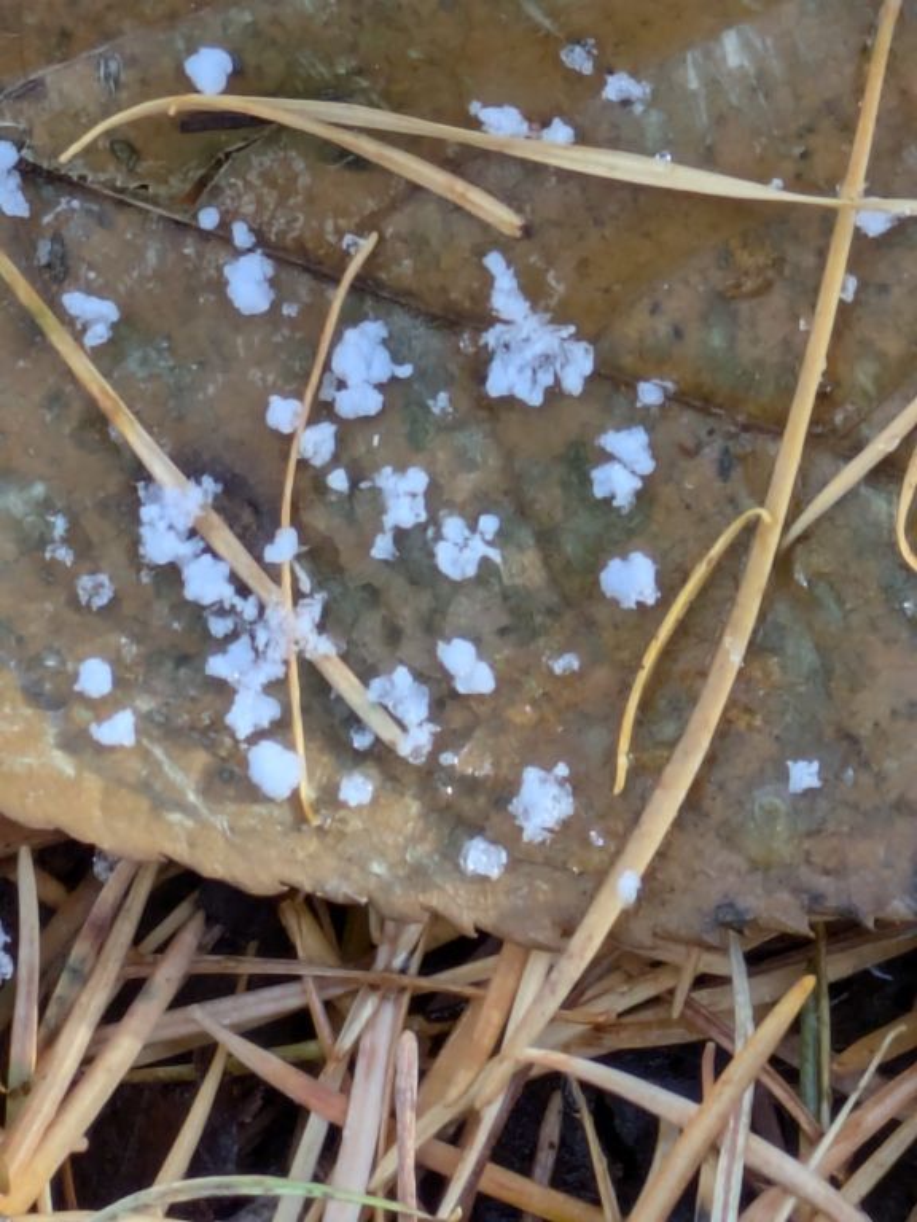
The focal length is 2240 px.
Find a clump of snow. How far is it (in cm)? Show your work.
Pixel: (230, 607)
Opposite edges: (153, 486), (277, 715)
Span in pixels = sqrt((277 - 153)^2 + (715 - 486)^2) = 260 px
Real span ≈ 1.1 cm
Depth = focal length * real span / span in pixels = 2240 * 1.1 / 260 = 9.5 cm
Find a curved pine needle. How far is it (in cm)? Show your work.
Pixel: (285, 506)
Opposite edges: (309, 821), (371, 234)
Span in pixels = sqrt((371 - 309)^2 + (821 - 234)^2) = 590 px
Real span ≈ 2.5 cm
Depth = focal length * real span / span in pixels = 2240 * 2.5 / 590 = 9.5 cm
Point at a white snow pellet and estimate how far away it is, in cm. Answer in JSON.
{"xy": [529, 346], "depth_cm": 9.4}
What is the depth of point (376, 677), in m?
0.10
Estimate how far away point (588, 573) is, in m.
0.10
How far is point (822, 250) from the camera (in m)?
0.09
